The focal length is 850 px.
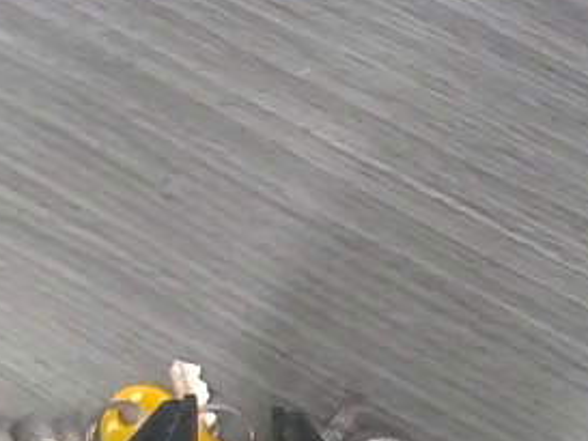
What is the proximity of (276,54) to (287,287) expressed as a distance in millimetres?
62

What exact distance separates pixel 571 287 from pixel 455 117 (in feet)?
0.171

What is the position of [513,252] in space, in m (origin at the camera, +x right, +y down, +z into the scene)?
(0.055, 0.009, 0.216)

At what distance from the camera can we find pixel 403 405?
210 mm

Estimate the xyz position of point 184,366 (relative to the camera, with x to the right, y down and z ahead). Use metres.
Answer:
(-0.028, 0.038, 0.215)

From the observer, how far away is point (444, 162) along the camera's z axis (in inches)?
8.71

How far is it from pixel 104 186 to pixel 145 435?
11.3cm

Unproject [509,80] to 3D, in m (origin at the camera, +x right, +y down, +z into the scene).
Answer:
(0.055, -0.035, 0.224)

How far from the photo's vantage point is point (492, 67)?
0.225 meters

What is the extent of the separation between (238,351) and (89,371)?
0.130 ft

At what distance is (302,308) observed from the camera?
216mm

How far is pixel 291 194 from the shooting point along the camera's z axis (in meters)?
0.222

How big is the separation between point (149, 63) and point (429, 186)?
0.081 meters

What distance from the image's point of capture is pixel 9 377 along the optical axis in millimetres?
217

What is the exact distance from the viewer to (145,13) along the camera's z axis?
23.4cm

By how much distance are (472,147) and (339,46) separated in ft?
0.144

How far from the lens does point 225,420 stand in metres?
0.212

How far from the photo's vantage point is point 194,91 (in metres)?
0.229
